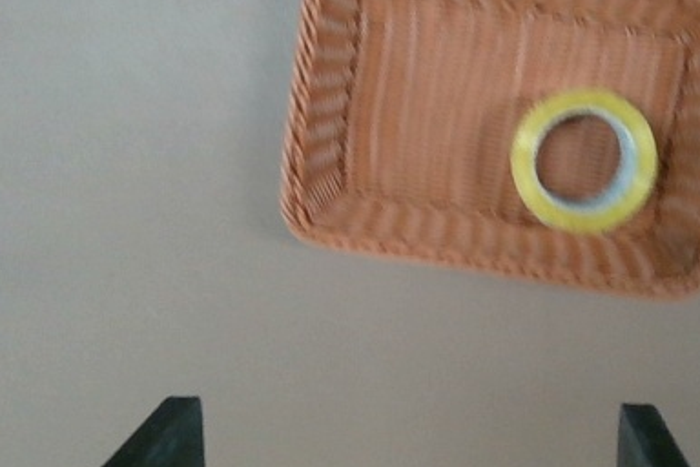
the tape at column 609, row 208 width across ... 11.5 cm
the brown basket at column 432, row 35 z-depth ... 59.3 cm
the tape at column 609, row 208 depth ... 56.4 cm
